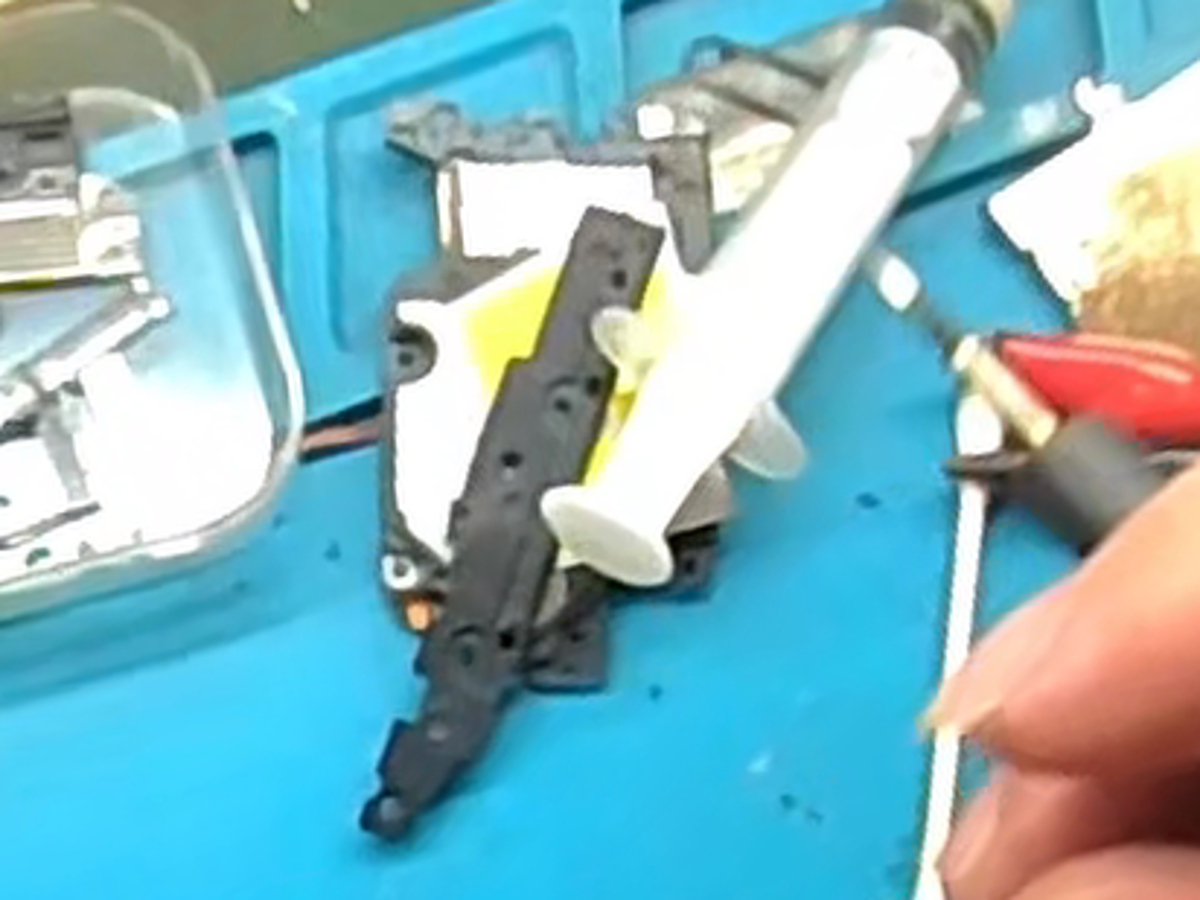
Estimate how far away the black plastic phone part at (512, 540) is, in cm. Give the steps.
Opposite edges: (591, 209), (406, 839)
True size ≈ 7.0 cm
Size in pixels = sqrt((591 - 406)^2 + (839 - 209)^2) = 657 px
Focal length ≈ 2120 px
Distance from the camera = focal length * true size / size in pixels = 2120 * 7.0 / 657 = 22.6 cm
